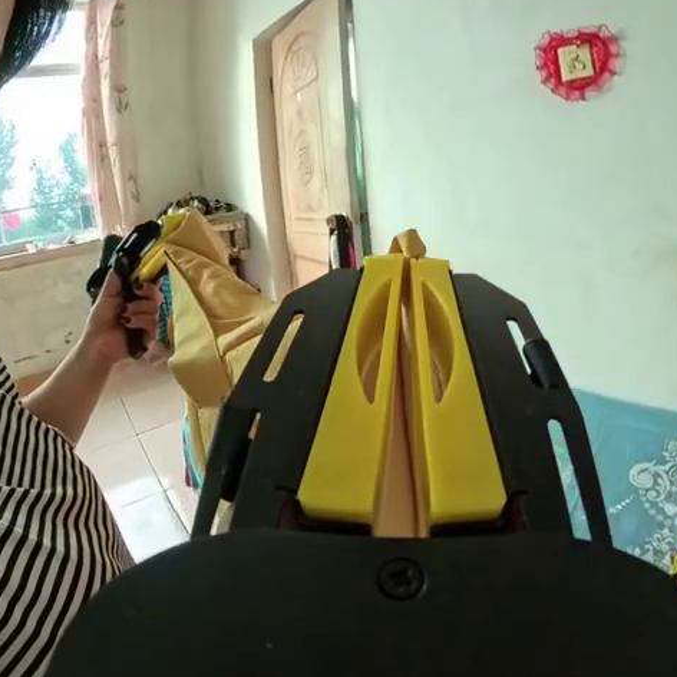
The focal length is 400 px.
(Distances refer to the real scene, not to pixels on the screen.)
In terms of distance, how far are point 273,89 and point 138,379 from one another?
2.616 m

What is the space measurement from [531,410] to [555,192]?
5.044 ft

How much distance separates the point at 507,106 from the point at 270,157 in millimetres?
1778

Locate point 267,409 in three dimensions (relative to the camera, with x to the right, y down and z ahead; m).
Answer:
(-0.014, 0.014, 0.079)

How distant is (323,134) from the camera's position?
205.3 cm

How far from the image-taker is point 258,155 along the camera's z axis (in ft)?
8.453

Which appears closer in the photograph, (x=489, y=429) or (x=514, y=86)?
(x=489, y=429)

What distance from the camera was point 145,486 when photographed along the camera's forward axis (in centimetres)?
226.5

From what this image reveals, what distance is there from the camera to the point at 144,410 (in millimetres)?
2955

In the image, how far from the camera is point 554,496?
0.060 metres

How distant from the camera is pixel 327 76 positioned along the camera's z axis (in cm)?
186.1

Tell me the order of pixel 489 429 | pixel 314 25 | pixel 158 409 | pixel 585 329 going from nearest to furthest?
pixel 489 429 < pixel 585 329 < pixel 314 25 < pixel 158 409

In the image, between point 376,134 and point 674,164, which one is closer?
point 674,164

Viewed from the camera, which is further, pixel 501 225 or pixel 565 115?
pixel 501 225

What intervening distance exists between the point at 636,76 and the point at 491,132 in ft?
2.011

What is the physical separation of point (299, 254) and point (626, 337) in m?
2.117

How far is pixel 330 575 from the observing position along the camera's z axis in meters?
0.051

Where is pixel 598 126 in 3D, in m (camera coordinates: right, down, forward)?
(0.901, -0.714, 1.072)

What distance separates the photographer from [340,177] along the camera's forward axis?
80.43 inches

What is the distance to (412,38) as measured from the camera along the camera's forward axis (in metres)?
1.454

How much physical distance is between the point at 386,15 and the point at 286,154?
1186 mm

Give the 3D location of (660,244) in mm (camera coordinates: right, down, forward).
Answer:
(1091, -283, 1059)

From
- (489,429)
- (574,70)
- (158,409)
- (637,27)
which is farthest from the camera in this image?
(158,409)
